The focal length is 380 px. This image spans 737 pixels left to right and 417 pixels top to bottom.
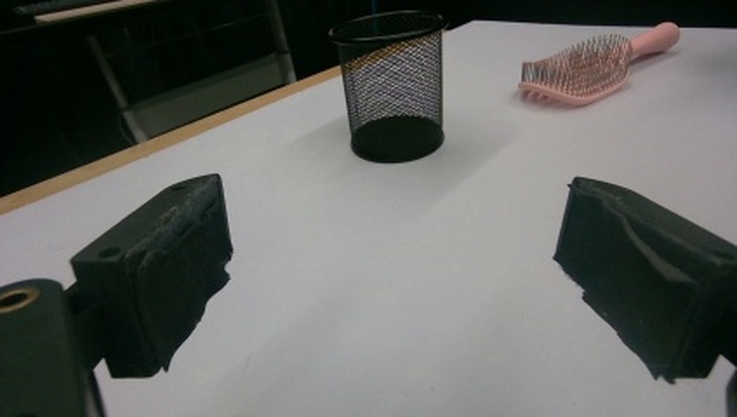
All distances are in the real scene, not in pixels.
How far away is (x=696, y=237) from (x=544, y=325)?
124 millimetres

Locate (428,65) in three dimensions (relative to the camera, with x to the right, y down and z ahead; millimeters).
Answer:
(44, -107, 279)

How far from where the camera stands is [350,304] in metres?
0.199

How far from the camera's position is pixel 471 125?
0.352 m

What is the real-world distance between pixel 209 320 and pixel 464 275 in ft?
0.459

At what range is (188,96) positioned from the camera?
1643 mm

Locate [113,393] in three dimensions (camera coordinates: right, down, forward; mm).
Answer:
(-117, 85, 172)

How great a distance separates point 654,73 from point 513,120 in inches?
7.50

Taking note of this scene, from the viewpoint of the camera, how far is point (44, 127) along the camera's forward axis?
1.315m

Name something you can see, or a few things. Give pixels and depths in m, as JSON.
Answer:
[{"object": "brush", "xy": [593, 65], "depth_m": 0.374}, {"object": "cup", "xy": [395, 84], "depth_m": 0.275}]

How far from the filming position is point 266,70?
1.837 meters

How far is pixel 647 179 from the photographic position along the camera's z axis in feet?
0.839

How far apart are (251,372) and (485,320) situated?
11.3 cm

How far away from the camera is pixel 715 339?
0.203 ft

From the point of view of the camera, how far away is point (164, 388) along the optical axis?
0.172 metres

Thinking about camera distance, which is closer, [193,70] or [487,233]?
[487,233]

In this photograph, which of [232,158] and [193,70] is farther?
[193,70]

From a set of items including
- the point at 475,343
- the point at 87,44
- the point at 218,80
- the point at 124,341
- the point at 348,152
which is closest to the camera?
the point at 124,341
